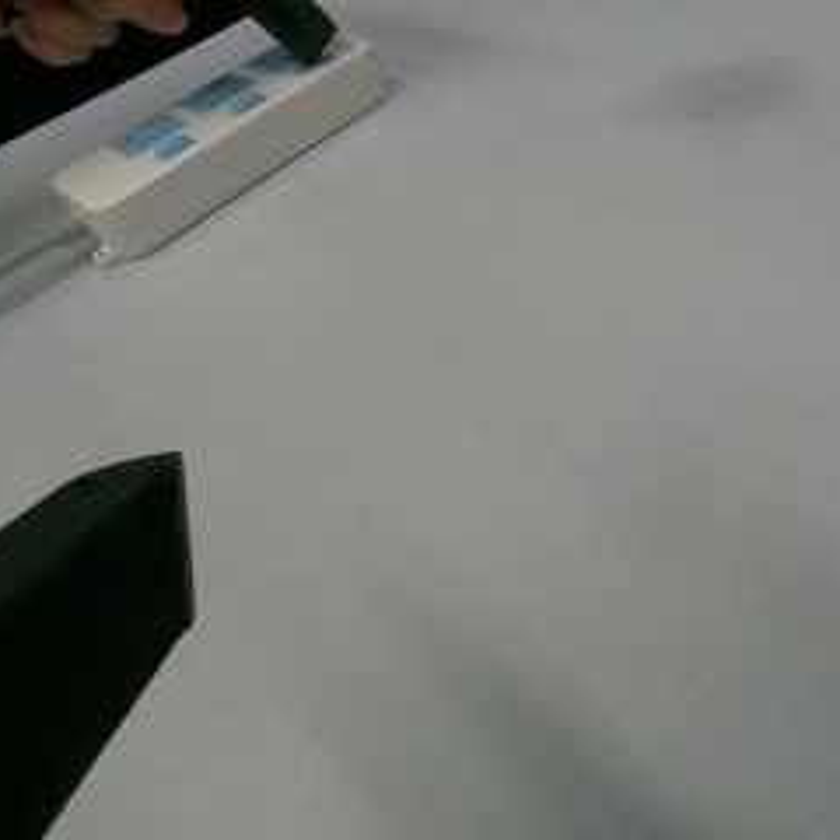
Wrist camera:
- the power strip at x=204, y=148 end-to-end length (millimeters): 160
